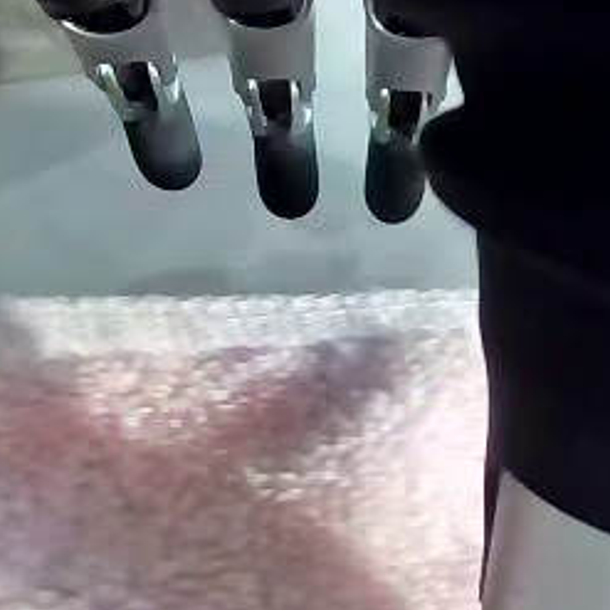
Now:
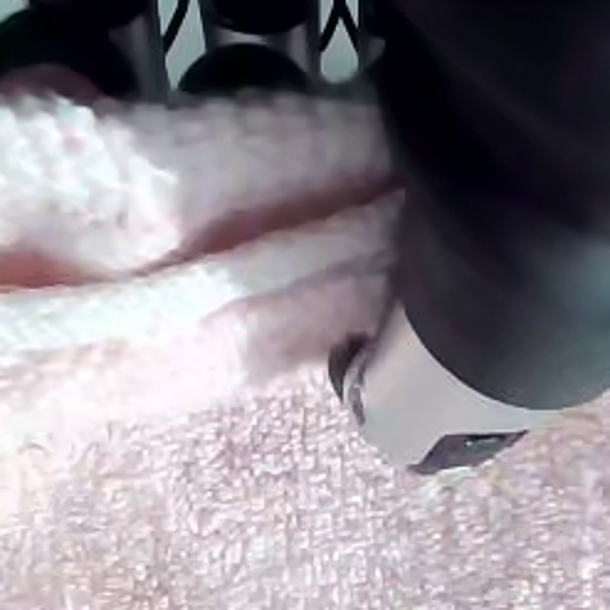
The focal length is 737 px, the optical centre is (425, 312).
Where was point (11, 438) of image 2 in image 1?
out of view
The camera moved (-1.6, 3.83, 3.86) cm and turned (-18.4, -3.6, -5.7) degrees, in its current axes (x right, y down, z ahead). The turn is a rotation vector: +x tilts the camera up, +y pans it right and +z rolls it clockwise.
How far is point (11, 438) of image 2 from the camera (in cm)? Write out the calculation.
Same point in image 1: out of view, so can't triangulate
Depth ~ 12.9 cm
